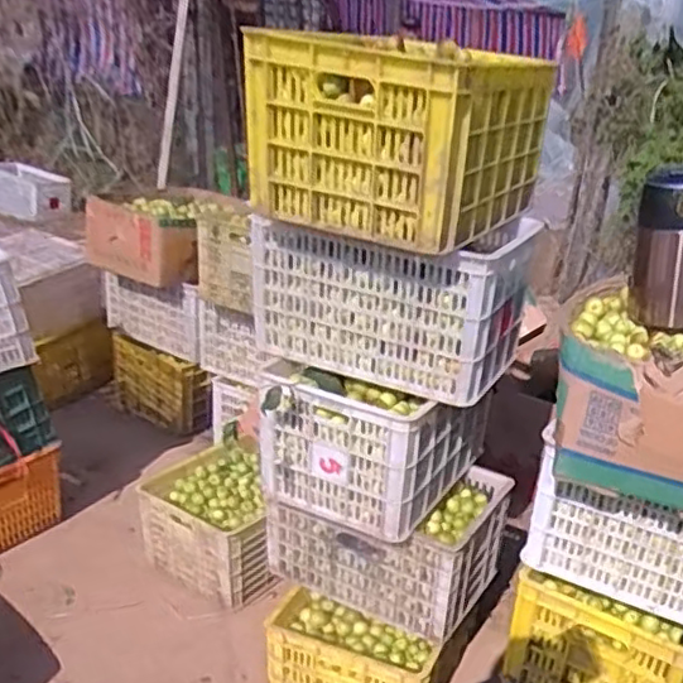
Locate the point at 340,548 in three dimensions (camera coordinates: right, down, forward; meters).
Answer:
(-0.003, 0.462, 1.675)

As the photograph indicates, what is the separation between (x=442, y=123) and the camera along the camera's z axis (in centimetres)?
115.7

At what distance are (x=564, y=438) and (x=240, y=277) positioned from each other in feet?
5.343

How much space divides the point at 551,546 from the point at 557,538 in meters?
0.024

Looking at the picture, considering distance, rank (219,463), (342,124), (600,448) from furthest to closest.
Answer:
(219,463), (342,124), (600,448)

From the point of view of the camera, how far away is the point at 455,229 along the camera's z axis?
1.242 metres

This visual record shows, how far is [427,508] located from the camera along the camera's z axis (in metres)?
1.551

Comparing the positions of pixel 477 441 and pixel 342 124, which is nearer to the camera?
pixel 342 124

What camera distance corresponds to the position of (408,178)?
4.008ft

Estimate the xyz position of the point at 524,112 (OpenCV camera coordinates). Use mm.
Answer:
(335, -408, 1412)

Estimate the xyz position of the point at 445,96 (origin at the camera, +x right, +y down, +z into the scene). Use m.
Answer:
(0.156, -0.349, 1.155)

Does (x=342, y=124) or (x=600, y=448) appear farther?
(x=342, y=124)

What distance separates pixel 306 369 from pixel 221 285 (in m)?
1.175

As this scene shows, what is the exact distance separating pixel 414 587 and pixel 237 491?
85.2 cm

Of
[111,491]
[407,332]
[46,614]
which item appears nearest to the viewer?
[407,332]

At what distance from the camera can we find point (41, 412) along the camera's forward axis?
7.750ft

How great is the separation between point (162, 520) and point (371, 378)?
989mm

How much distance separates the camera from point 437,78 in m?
1.143

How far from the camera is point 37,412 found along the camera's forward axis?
7.709ft

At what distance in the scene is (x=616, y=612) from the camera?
1379mm

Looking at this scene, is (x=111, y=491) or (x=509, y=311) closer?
(x=509, y=311)

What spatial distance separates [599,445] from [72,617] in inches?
62.81

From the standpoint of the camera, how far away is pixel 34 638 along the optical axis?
80.00 inches
